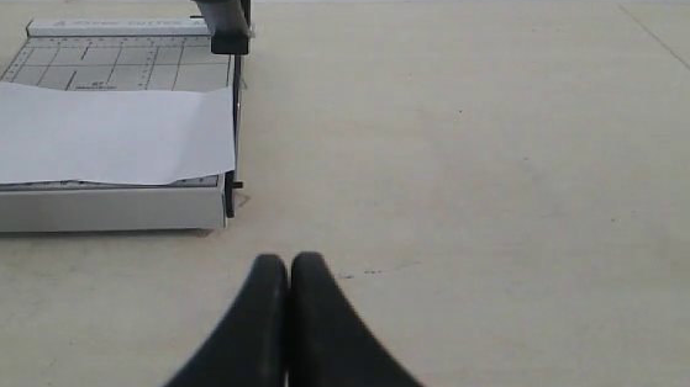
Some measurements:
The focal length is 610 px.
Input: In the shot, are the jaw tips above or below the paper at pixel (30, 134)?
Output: below
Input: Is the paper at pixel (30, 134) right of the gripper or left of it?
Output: left
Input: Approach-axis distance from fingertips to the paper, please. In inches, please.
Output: 11.0
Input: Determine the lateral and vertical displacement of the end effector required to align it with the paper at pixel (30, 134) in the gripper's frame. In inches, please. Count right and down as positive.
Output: [-6.6, 2.6]
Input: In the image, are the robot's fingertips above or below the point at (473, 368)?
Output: above
